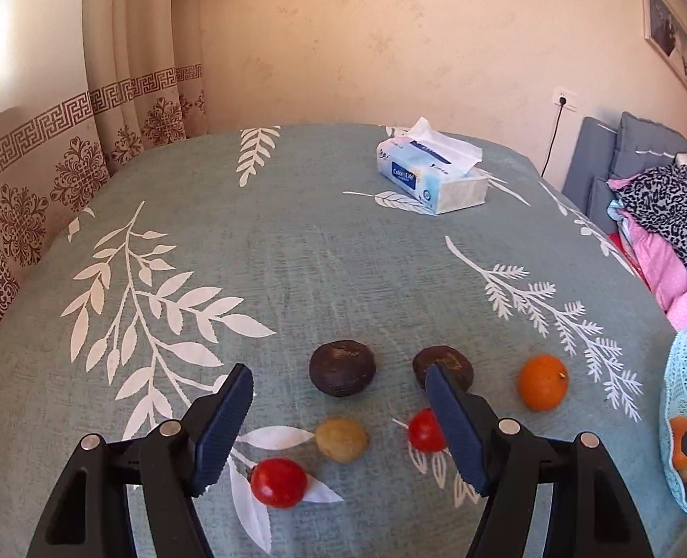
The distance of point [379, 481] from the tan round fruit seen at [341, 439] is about 1.5 inches.
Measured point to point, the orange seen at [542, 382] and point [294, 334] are 6.9 inches apart.
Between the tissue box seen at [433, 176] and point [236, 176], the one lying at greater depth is point [236, 176].
